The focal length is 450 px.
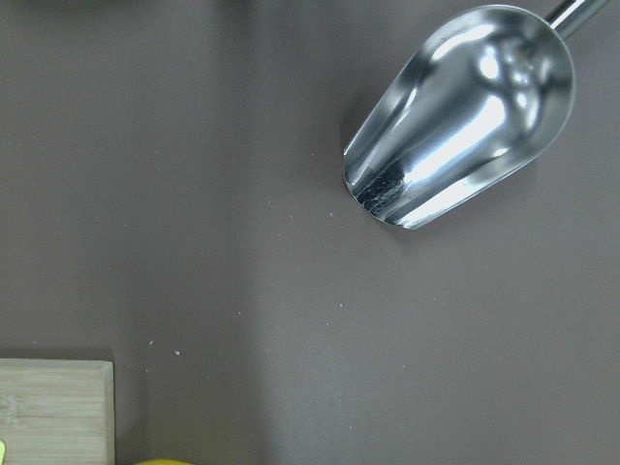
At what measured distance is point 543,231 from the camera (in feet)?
1.00

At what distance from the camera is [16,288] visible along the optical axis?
1.003 ft

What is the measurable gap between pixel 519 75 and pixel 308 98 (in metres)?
0.13

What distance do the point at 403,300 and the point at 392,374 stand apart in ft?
0.17

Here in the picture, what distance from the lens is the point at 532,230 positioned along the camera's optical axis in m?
0.30

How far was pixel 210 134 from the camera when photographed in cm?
30.1

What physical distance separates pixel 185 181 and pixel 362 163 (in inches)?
4.70

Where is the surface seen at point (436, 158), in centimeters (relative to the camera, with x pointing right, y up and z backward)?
(7.9, 4.6, -28.2)

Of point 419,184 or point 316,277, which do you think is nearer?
point 419,184

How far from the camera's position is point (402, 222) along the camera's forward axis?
0.964ft

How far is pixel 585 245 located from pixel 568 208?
28mm

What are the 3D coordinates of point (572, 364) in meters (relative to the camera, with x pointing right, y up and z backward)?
(0.181, -0.093, -0.309)

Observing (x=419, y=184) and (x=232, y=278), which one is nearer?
(x=419, y=184)

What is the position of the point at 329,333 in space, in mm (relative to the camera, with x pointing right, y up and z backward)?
(13, -71, -308)

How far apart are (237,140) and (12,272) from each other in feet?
0.59

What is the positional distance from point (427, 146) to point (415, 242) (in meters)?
0.07

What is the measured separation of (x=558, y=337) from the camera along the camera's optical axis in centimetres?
30.8

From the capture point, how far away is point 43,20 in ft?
0.97

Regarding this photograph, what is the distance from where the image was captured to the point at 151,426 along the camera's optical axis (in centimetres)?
31.1

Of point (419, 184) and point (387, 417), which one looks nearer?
point (419, 184)

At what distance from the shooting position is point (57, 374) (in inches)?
11.62
